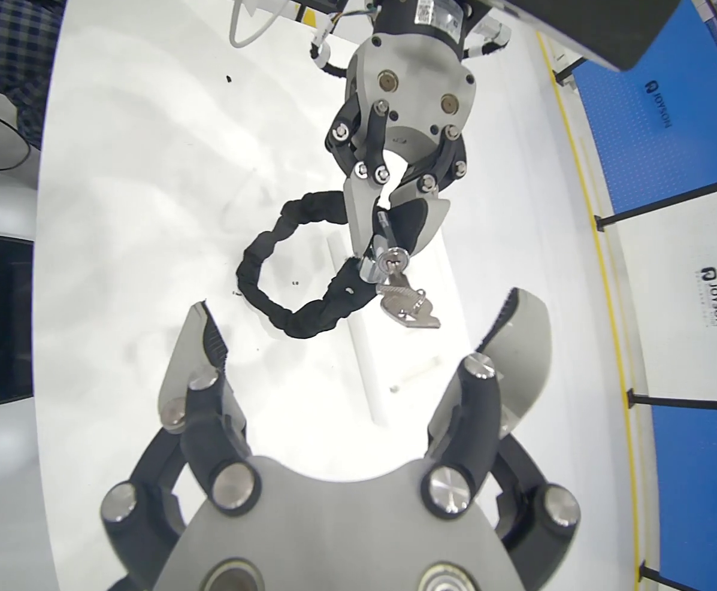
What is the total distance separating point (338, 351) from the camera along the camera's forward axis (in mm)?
440

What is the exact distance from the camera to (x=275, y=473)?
6.2 centimetres

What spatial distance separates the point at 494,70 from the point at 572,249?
1.477 meters

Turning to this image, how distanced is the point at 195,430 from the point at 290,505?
0.033 meters

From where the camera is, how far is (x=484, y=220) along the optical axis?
1.662 m

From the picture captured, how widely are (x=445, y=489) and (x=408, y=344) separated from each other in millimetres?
413

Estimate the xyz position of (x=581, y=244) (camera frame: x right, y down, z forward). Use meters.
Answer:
(1.800, -0.414, 2.248)

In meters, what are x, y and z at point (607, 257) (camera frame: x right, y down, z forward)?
(2.174, -0.330, 2.412)

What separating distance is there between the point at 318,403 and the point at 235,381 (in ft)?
0.400

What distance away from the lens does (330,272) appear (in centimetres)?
44.9

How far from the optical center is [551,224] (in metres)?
2.058

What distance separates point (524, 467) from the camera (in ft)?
0.268

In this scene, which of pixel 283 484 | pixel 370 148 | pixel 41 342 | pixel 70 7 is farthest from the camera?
pixel 70 7

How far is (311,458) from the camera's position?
1.308 feet

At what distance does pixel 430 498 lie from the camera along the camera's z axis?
0.192 ft

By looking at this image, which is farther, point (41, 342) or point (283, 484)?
point (41, 342)

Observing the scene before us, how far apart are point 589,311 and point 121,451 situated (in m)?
2.738

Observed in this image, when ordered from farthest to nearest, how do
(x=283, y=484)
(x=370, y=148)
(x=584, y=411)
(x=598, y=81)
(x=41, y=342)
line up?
(x=598, y=81) > (x=584, y=411) > (x=41, y=342) > (x=370, y=148) > (x=283, y=484)

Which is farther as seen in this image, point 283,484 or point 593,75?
point 593,75

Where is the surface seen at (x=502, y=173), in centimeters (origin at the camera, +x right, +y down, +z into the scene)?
(93.4, -80.6, 183.2)

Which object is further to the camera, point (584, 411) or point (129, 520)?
point (584, 411)

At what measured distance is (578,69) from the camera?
94.19 inches

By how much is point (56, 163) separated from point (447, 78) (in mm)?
418
